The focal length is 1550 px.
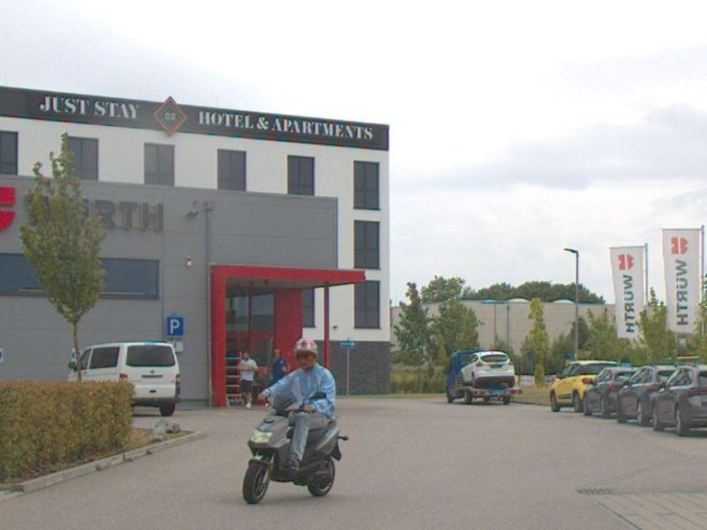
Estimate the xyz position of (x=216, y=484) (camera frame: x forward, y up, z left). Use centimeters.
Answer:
(1886, -254, 165)

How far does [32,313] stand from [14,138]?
106 ft

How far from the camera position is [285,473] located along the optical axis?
17007mm

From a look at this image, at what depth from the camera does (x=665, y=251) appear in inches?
2371

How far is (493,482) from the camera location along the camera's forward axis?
1954cm

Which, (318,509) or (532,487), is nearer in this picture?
(318,509)

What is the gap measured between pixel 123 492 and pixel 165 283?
32.1 metres

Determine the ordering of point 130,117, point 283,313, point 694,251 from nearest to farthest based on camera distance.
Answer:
point 283,313
point 694,251
point 130,117

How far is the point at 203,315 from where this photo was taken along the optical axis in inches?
1979

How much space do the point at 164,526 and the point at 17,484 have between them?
4.23m

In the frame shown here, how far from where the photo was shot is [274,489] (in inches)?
662

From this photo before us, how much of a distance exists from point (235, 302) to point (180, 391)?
51.6 ft

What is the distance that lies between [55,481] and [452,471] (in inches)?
216

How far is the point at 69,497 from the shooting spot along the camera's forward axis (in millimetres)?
17043

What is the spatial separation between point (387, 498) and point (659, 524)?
366 cm

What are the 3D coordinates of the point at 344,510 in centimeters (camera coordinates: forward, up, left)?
(1580, -239, 9)

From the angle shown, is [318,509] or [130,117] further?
[130,117]

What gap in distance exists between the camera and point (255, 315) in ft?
182

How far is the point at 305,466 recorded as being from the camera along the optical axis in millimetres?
16926

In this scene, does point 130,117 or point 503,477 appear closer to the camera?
point 503,477

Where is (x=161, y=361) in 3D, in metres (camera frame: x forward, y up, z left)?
(43.56, -2.55, 5.34)

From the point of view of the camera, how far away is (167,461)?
2363 cm

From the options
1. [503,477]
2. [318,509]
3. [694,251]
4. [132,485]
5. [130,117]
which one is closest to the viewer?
[318,509]
